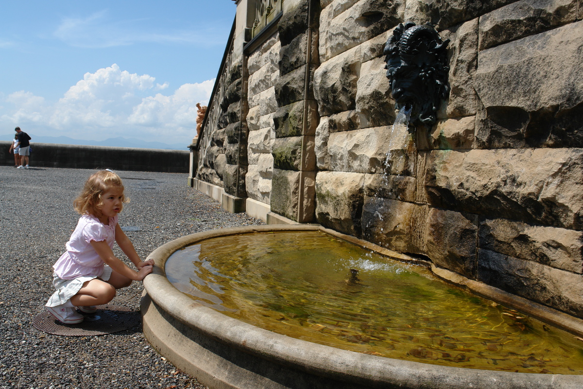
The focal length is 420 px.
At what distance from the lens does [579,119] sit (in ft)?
7.15

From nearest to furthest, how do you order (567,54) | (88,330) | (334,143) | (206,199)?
(567,54), (88,330), (334,143), (206,199)

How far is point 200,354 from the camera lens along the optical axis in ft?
6.73

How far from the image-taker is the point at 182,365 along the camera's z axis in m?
2.12

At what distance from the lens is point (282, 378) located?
68.5 inches

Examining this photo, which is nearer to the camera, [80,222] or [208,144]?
[80,222]

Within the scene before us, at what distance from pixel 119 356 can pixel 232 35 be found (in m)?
7.96

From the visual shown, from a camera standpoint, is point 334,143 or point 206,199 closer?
point 334,143

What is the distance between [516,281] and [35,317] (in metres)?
3.10

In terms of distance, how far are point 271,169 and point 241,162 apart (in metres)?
1.50

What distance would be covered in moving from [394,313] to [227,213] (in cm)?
582

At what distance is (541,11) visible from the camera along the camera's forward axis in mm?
2363

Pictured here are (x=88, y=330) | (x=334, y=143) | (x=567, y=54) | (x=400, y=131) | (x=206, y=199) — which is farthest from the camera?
(x=206, y=199)

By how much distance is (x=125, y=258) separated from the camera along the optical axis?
4402mm

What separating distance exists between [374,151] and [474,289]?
5.32ft

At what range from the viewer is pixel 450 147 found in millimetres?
3100

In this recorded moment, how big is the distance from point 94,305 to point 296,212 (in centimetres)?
294

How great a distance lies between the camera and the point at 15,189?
1021 cm

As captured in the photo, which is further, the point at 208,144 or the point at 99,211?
the point at 208,144

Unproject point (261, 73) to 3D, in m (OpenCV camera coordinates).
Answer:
(-0.52, -2.08, 7.25)

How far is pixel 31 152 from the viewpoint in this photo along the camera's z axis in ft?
61.7

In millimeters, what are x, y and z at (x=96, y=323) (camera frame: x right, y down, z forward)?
(-1270, 839, 2746)

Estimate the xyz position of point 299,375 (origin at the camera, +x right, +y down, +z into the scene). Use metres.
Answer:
(0.03, 0.73, 1.71)
